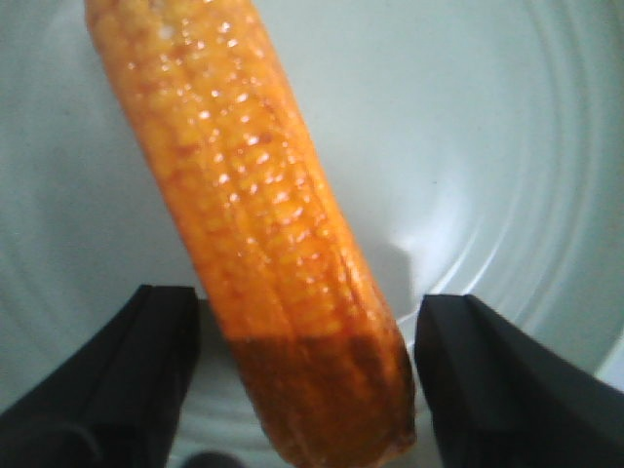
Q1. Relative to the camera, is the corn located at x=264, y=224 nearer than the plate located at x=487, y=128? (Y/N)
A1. Y

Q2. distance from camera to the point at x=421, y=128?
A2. That's 13.7 cm.

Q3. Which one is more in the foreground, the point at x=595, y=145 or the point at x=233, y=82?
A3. The point at x=233, y=82, by the look of it.

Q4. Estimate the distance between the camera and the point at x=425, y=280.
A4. Close to 14.1 cm.

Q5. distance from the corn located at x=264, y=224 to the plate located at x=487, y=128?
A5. Estimated: 7.8 cm.

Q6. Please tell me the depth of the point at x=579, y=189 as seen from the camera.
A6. Roughly 13.6 cm.

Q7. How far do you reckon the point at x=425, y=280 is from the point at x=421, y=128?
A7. Around 4.4 cm, point to point.

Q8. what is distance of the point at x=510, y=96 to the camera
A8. I'd estimate 13.8 cm.

